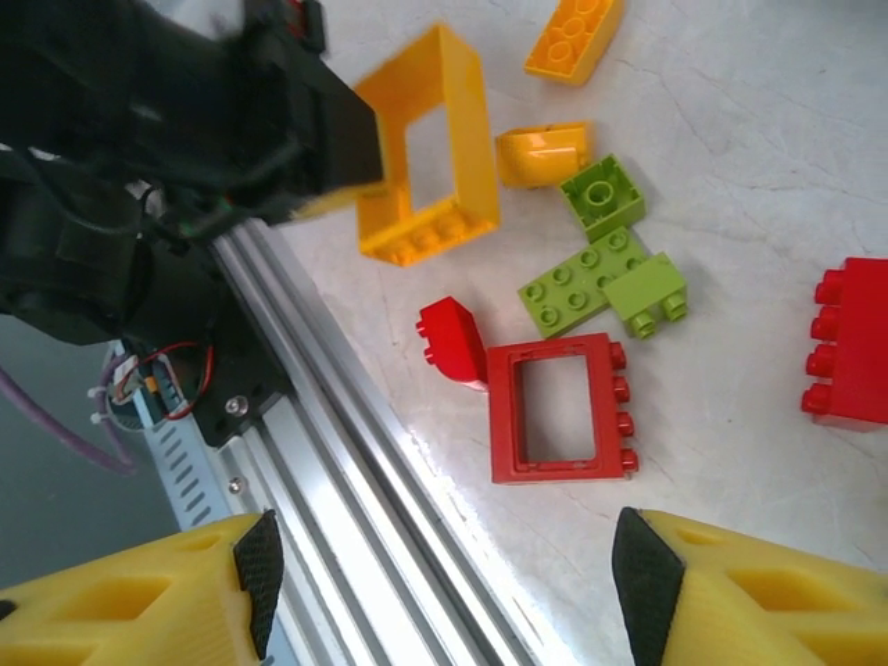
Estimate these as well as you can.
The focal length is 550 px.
Treated as a south-up map, would the green brick @ column 602, row 194 lie to the south of the red lego @ column 612, row 461?
=> yes
Which side edge of the frame is the red lego @ column 612, row 461 farthest from: right or left?
=> left
If a hook dragged the green brick @ column 602, row 194 horizontally until it reached the nearer side edge of the picture, would it move left or right?
=> right
Rejecting the object shown higher in the frame, which of the red lego @ column 612, row 461 or the green brick @ column 602, row 194 would be chosen?
=> the red lego
